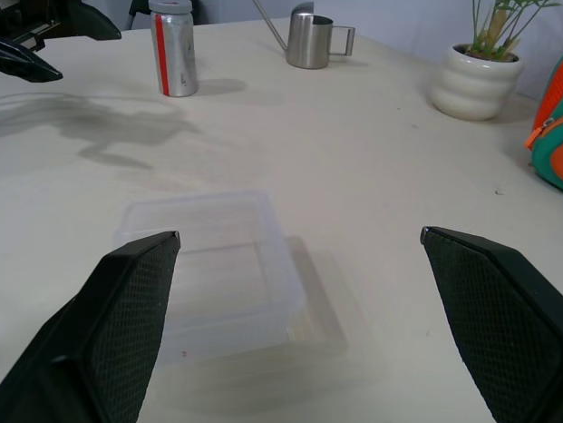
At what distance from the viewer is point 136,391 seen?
7.0cm

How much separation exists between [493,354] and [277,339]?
0.16 meters

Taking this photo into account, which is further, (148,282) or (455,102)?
(455,102)

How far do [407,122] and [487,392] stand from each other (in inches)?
17.82

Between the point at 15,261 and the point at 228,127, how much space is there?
25.5cm

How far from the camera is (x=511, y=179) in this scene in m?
0.39

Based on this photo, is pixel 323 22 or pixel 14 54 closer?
pixel 14 54

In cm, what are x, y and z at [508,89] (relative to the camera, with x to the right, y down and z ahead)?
(30.1, -16.2, 47.5)

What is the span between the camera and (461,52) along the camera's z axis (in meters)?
0.50

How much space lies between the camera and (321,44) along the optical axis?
59.0cm

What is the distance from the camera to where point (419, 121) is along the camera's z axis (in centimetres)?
48.6

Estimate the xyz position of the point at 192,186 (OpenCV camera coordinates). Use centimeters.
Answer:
(-8.2, -2.3, 32.9)

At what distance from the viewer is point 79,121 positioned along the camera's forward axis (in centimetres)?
40.2

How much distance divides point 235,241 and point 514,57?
460 mm

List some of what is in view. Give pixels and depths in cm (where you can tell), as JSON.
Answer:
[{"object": "jar", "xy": [174, 45], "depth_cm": 43.8}, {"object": "box", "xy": [203, 264]}]

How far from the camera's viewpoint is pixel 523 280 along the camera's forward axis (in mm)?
68

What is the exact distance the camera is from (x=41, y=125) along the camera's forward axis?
387 mm

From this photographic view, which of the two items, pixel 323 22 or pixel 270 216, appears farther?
pixel 323 22
